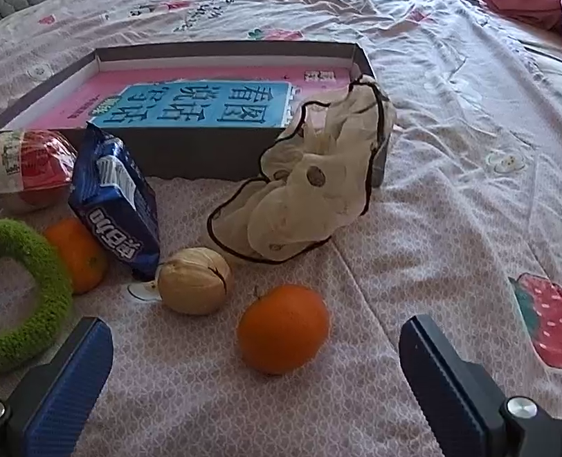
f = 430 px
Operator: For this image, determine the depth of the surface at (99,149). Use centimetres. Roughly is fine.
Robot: ~20 cm
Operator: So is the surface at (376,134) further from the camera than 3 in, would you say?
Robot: Yes
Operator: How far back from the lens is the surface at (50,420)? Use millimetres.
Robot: ~70 mm
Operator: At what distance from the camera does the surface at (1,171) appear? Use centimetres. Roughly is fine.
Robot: ~20 cm
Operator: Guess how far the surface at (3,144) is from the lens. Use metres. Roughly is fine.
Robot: ~0.21 m
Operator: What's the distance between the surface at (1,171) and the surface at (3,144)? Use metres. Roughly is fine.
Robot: ~0.02 m
